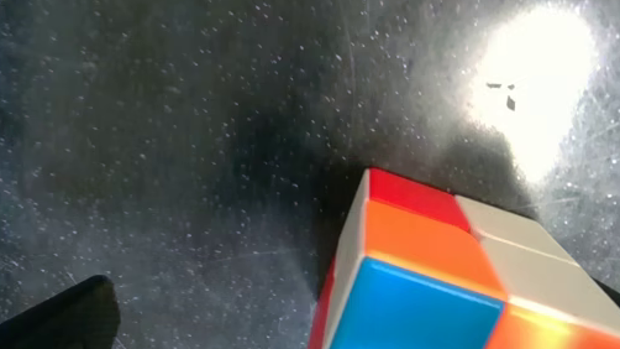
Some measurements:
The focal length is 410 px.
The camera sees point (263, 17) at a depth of 108 mm.
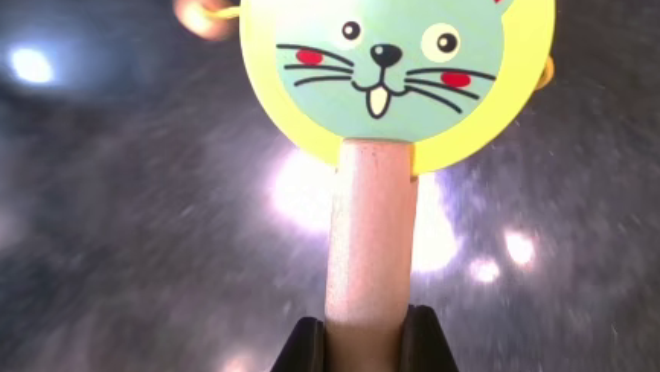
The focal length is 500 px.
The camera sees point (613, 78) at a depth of 194 mm.
